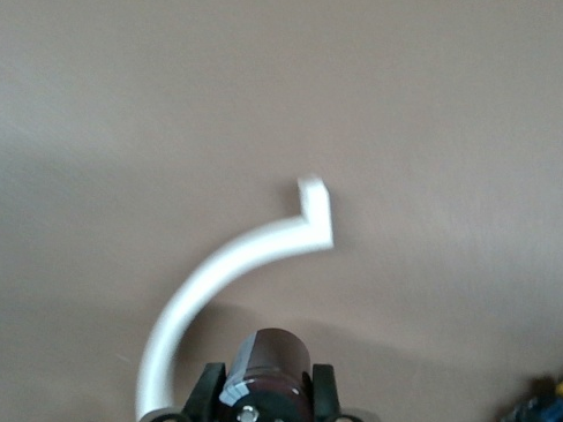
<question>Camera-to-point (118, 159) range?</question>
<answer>20.6 cm.</answer>
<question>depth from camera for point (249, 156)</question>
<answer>20.8 cm.</answer>
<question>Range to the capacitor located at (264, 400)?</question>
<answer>12.8 cm.</answer>
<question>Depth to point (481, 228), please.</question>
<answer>21.4 cm.</answer>
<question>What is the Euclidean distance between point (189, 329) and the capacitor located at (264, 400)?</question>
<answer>8.8 cm.</answer>
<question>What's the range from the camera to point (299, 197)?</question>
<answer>21.0 cm.</answer>
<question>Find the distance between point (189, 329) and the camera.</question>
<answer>20.8 cm.</answer>
